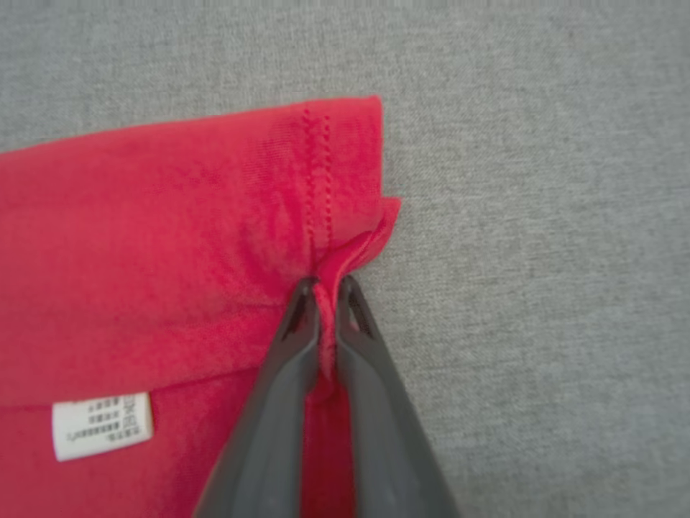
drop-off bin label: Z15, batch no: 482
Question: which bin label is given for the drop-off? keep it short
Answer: Bin Z15

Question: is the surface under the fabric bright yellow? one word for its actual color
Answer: Grey

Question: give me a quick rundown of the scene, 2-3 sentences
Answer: A folded red fabric item with stitched hems lies on a plain grey surface. Two dark gripper fingers reach in from the bottom and pinch a bit of its edge. A small white tag with printed text sticks out at the lower left.

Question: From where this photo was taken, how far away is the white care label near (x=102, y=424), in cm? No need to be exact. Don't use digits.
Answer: nine centimetres

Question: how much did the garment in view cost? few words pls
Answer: Can't tell from the photo.

